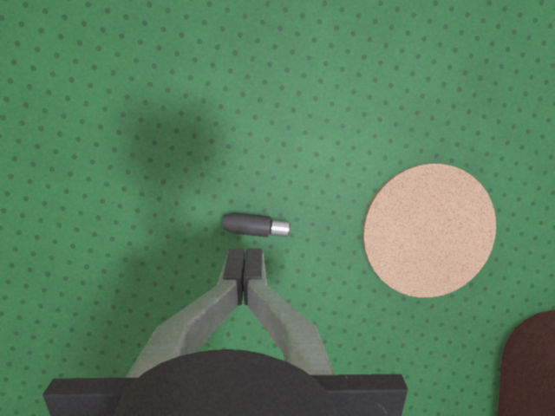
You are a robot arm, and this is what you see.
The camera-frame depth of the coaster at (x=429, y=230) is 23.7 centimeters.
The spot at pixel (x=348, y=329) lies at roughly 24.7 centimeters from the camera.
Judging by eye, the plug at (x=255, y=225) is 21.8 centimeters from the camera.
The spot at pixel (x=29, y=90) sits 21.1 centimeters from the camera.
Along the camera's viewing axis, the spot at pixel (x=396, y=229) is 23.5 centimeters out.
